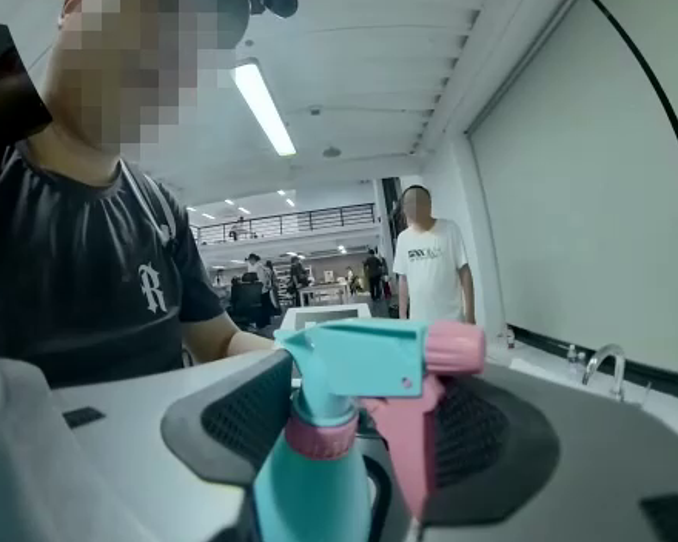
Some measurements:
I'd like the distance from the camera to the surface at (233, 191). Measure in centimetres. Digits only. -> 339
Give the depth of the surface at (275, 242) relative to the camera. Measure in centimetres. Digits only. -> 479
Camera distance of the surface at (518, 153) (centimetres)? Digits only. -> 143
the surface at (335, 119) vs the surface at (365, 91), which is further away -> surface at (335, 119)
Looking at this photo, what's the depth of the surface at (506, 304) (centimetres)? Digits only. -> 205
